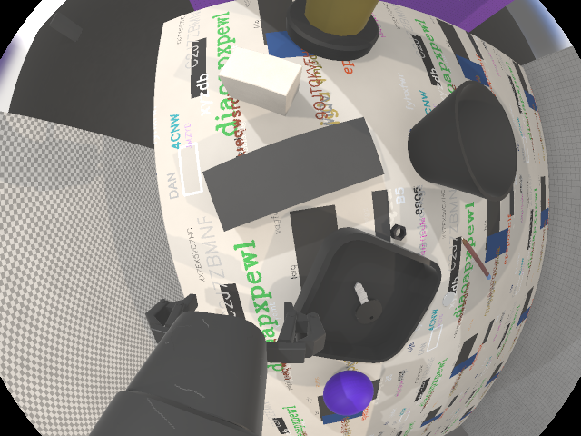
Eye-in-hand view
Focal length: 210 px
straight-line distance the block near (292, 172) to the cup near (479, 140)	17.5 cm
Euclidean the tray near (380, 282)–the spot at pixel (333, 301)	4.8 cm
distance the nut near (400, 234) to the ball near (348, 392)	16.4 cm
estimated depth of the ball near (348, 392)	14.6 cm
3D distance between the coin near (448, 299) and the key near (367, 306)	11.8 cm
